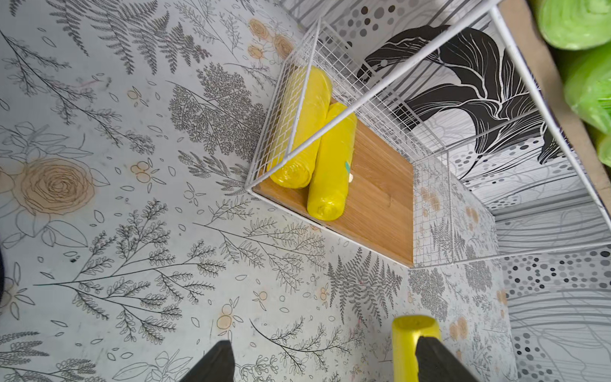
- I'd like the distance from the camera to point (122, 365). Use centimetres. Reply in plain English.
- From where the picture was taken, point (122, 365) is about 18 cm away.
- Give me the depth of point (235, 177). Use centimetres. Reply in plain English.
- From the lens, point (235, 177) is about 28 cm away.
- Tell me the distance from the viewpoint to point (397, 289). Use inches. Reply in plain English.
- Measured from the camera, point (397, 289) is 15 in away.
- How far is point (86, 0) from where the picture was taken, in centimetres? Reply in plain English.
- In this image, the depth of point (86, 0) is roughly 24 cm.
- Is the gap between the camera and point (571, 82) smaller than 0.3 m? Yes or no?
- Yes
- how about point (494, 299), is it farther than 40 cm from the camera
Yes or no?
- Yes
